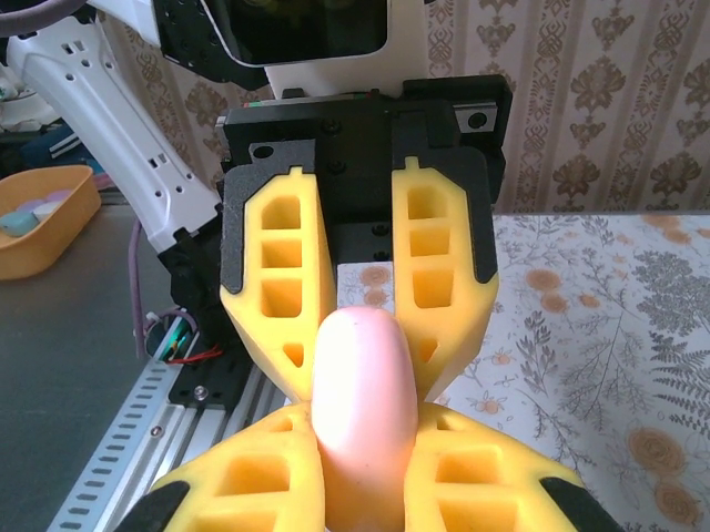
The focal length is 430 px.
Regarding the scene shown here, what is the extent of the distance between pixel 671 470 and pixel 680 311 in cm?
19.4

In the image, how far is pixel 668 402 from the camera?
0.380 meters

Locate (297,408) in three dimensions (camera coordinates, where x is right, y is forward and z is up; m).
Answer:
(-0.013, 0.090, -0.030)

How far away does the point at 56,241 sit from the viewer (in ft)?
2.093

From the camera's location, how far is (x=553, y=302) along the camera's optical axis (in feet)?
1.603

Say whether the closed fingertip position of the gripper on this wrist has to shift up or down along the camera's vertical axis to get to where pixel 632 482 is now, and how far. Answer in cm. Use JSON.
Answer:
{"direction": "down", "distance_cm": 13.3}

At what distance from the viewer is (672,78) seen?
56.9 centimetres

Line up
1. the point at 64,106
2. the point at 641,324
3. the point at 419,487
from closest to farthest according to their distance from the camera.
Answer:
the point at 419,487, the point at 64,106, the point at 641,324

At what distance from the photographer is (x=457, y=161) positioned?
122 mm

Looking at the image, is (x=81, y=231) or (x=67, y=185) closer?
(x=81, y=231)

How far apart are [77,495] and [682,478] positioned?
0.492 meters

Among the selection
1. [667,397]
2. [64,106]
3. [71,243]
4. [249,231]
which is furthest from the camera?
[71,243]

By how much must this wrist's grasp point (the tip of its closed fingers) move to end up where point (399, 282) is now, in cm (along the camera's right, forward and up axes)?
(0.9, 1.6, 3.1)

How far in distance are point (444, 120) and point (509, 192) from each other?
0.614 metres

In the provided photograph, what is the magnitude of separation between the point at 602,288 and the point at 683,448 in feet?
0.638

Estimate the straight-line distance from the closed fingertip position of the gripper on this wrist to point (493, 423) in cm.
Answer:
32.7

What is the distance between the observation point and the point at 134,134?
0.360 meters

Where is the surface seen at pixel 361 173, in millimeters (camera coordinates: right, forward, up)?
(1, 144, 31)

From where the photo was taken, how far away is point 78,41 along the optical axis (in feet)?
1.101

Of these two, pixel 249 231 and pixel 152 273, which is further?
pixel 152 273

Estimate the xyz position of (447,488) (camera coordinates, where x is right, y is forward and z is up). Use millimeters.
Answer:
(13, 61, -31)

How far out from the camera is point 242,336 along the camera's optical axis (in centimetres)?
11.3

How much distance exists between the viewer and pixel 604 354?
16.79 inches

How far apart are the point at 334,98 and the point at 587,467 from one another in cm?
35.3

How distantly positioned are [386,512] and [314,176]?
8.3 centimetres

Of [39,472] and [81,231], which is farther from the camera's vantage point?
[81,231]

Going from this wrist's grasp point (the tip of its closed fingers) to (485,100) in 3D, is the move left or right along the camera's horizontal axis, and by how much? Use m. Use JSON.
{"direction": "right", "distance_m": 0.043}
